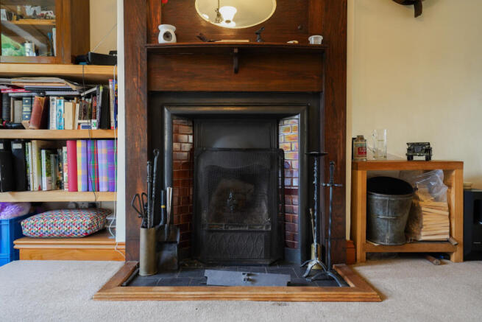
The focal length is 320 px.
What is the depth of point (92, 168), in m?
2.09
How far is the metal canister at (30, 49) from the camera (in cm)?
208.0
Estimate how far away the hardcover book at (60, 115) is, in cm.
205.0
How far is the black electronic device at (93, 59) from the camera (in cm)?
209.0
